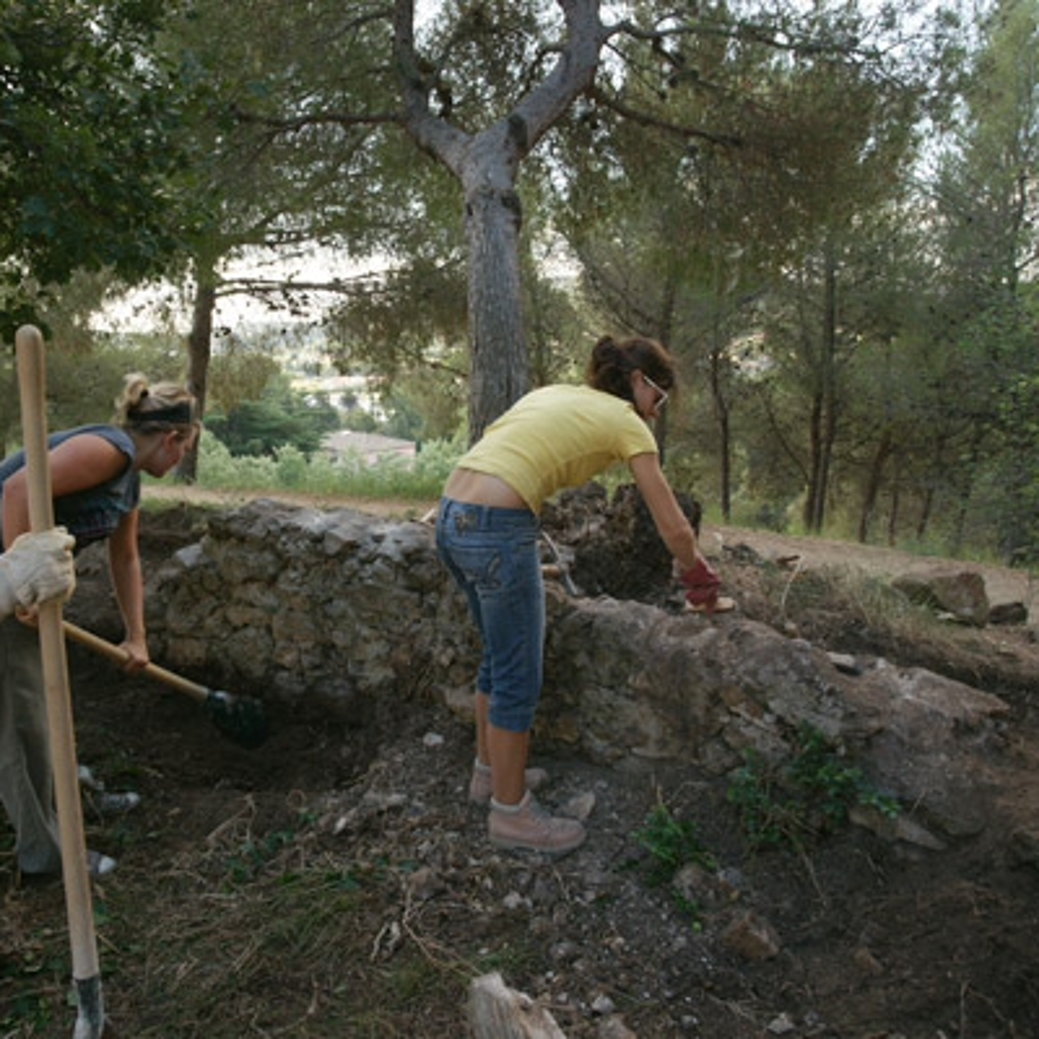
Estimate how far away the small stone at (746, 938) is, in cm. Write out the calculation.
Edges: (727, 922), (778, 953)
Actual size ≈ 17.0 cm
Size in the image = √((778 − 727)² + (953 − 922)²) = 60 px
Focal length ≈ 830 px
Depth = focal length × actual size ÷ size in the image = 830 × 17.0 ÷ 60 = 235.2 cm
